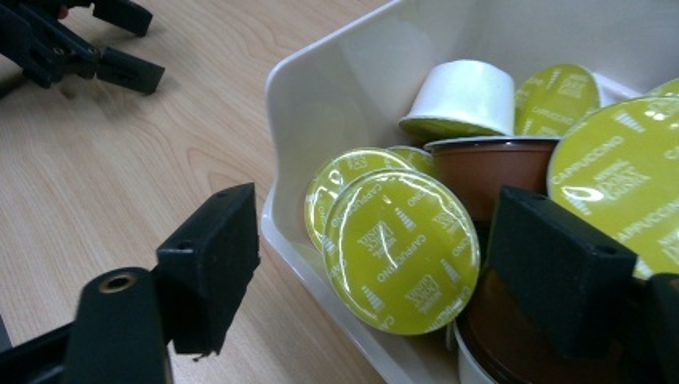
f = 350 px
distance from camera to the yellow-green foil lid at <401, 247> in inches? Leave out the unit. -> 4.3
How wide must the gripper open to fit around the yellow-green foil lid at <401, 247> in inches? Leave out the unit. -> 2.1
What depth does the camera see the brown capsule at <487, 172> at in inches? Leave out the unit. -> 4.5
